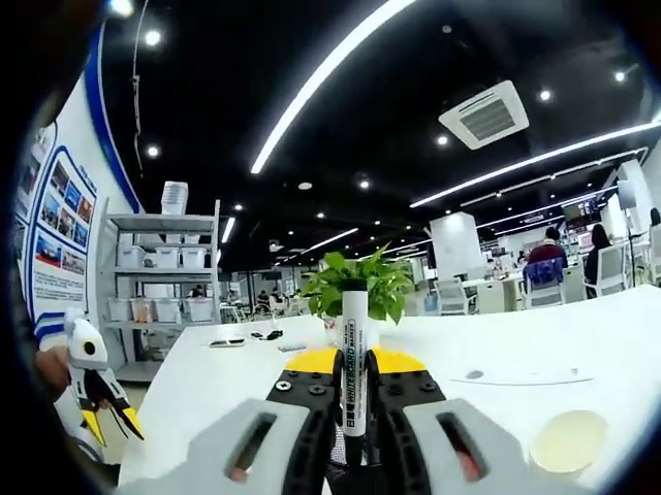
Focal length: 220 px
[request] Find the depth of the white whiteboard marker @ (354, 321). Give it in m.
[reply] 0.114
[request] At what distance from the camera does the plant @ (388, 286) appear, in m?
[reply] 0.655
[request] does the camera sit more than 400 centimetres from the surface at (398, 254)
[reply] Yes.
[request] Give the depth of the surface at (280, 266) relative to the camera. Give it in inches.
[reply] 212.4
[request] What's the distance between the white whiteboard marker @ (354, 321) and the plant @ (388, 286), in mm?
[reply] 557
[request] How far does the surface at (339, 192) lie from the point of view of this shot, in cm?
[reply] 401.6
